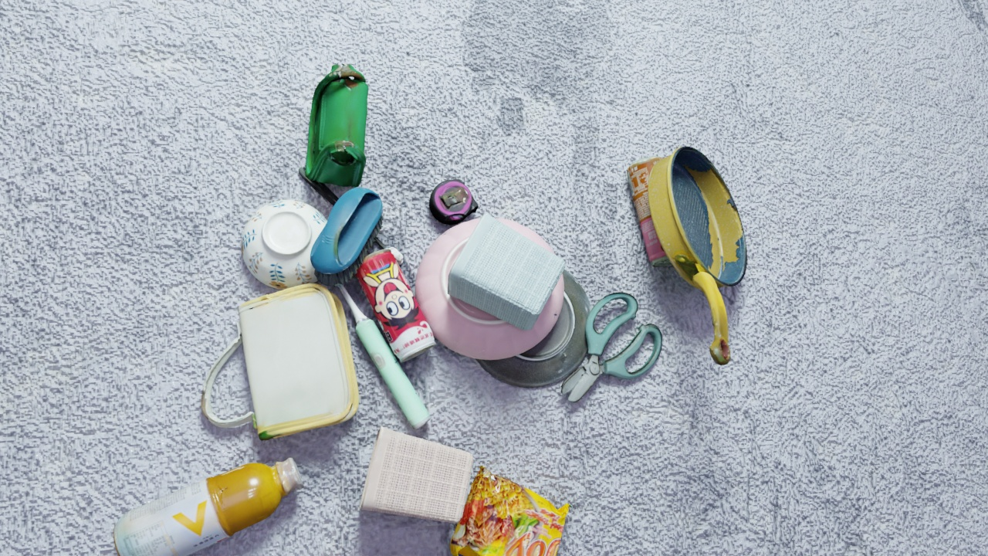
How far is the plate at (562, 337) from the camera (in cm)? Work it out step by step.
Edge pixels: (583, 289), (496, 379)
Physical span across the view ~ 16.3 cm
Span in the image = sqrt((583 - 496)**2 + (379 - 289)**2) = 125 px
Focal length ~ 710 px
Depth = focal length * physical span / span in the image = 710 * 16.3 / 125 = 92.6 cm
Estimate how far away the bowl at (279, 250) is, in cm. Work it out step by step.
Edge pixels: (284, 199), (284, 288)
Physical span across the view ~ 10.8 cm
Span in the image = 288 - 199 = 89 px
Depth = focal length * physical span / span in the image = 710 * 10.8 / 89 = 86.2 cm
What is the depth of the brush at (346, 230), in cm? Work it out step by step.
Edge pixels: (370, 189), (321, 283)
Physical span across the view ~ 12.6 cm
Span in the image = sqrt((370 - 321)**2 + (283 - 189)**2) = 106 px
Depth = focal length * physical span / span in the image = 710 * 12.6 / 106 = 84.4 cm
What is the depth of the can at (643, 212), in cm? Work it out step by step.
Edge pixels: (643, 160), (653, 266)
Physical span across the view ~ 14.9 cm
Span in the image = sqrt((653 - 643)**2 + (266 - 160)**2) = 106 px
Depth = focal length * physical span / span in the image = 710 * 14.9 / 106 = 99.8 cm
